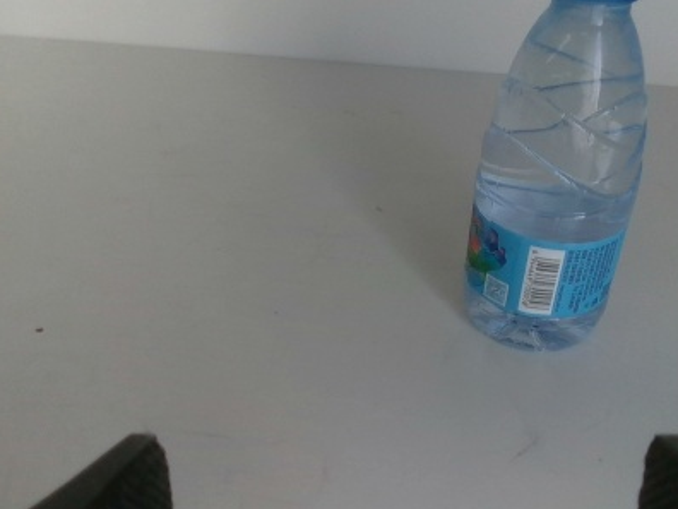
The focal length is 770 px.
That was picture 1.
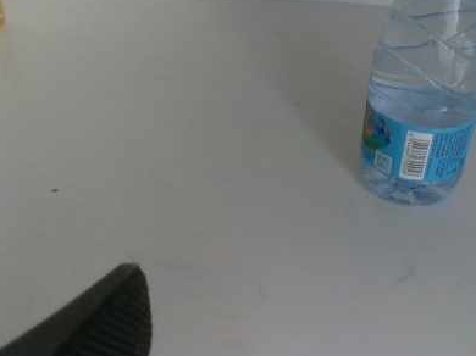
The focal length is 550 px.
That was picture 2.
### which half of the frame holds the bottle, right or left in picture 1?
right

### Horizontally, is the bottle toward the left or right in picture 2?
right

